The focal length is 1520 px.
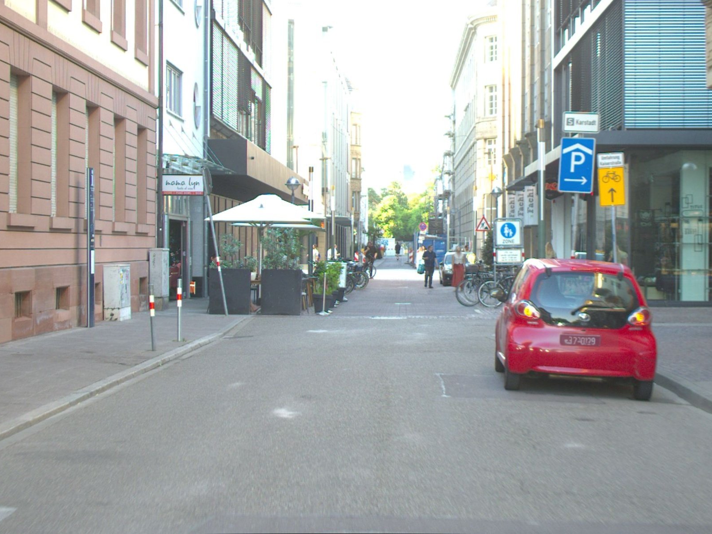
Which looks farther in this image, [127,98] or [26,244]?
[127,98]

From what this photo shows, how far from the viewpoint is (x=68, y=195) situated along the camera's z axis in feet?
86.4

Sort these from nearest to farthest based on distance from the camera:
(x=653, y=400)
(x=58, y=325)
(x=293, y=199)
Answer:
(x=653, y=400) → (x=58, y=325) → (x=293, y=199)

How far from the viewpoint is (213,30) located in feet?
143

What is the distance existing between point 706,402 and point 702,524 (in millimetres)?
7280

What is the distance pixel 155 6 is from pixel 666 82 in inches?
479

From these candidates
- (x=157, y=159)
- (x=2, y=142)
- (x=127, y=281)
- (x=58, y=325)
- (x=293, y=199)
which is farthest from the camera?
(x=293, y=199)

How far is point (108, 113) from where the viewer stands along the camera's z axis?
2912 centimetres

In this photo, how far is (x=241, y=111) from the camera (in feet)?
160

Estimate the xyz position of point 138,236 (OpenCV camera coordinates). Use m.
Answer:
(-4.56, -0.63, 31.86)

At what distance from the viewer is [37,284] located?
75.8 feet

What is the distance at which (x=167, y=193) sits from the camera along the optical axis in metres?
35.5

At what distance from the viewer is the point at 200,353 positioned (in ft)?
75.3

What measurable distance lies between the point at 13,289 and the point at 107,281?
6.71 m

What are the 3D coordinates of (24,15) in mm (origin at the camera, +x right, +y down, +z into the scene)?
(-4848, -3660, 22230)

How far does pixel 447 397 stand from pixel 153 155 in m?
19.6

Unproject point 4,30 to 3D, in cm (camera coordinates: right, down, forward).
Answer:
(-495, -330, 2135)

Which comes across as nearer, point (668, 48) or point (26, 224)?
point (26, 224)

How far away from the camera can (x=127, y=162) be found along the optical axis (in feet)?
100

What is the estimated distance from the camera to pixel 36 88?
77.9 ft

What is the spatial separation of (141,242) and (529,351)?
1737 centimetres

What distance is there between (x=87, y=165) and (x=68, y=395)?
11442mm

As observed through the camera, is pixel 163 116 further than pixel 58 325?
Yes
